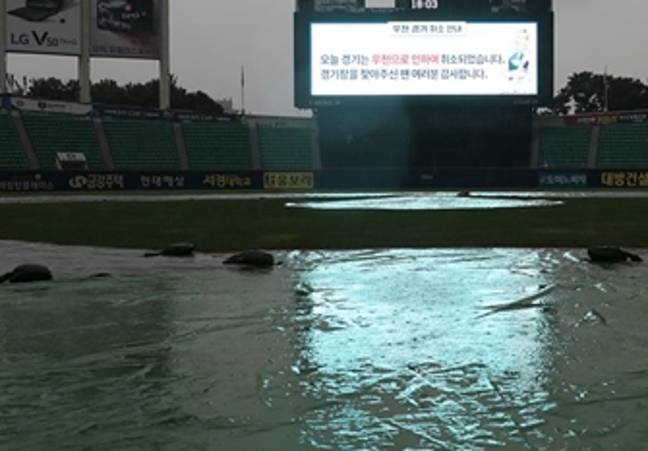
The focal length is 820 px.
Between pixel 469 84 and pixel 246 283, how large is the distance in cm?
4119

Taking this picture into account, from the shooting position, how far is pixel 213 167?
59.7 m

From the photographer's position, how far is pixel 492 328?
6736 mm

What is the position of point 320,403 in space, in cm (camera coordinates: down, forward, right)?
(99, 464, -1)

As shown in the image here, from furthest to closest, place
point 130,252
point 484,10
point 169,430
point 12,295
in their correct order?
point 484,10, point 130,252, point 12,295, point 169,430

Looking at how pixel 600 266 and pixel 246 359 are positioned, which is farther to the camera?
pixel 600 266

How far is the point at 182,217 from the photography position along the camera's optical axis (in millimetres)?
22607

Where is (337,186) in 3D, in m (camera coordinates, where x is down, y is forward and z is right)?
(-2.54, 53.44, 0.95)

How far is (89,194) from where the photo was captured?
43.5 metres

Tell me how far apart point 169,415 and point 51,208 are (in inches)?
1001

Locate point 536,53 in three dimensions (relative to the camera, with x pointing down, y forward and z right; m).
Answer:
(-10.42, 48.13, 12.86)

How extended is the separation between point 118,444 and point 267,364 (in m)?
1.70

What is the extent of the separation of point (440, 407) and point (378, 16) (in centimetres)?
4639

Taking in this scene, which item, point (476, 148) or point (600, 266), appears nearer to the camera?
point (600, 266)

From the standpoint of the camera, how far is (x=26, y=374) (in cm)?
553

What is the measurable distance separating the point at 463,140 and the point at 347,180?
798cm

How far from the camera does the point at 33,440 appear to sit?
4.14 metres

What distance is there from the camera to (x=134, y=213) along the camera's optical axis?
24.5 meters

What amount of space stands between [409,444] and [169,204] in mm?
28091

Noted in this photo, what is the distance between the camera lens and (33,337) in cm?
673

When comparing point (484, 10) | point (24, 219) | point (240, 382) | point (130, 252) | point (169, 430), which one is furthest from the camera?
point (484, 10)

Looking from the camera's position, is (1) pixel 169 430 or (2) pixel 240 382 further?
(2) pixel 240 382

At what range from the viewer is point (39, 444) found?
4.07m
